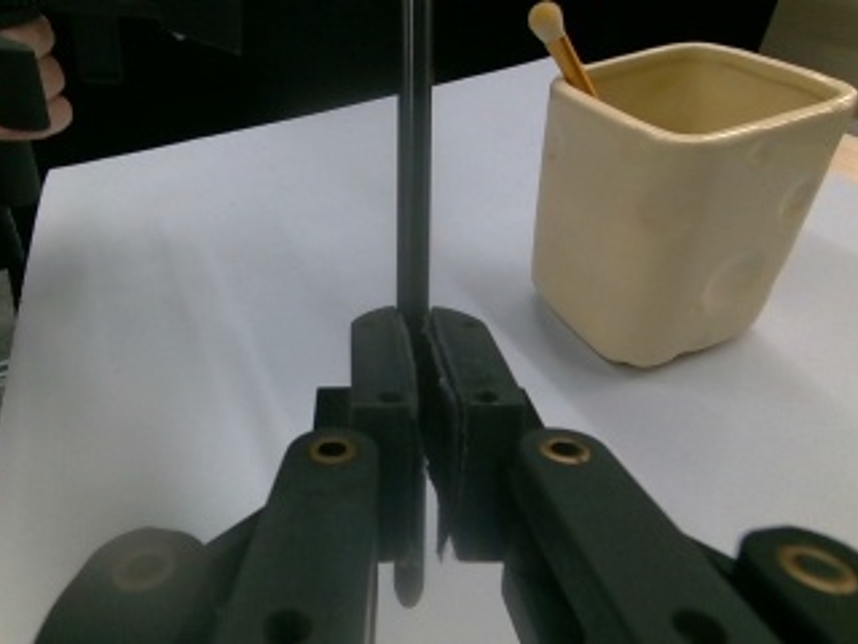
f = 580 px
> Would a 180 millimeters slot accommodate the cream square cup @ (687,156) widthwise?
Yes.
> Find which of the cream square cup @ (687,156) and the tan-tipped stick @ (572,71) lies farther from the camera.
The tan-tipped stick is deeper.
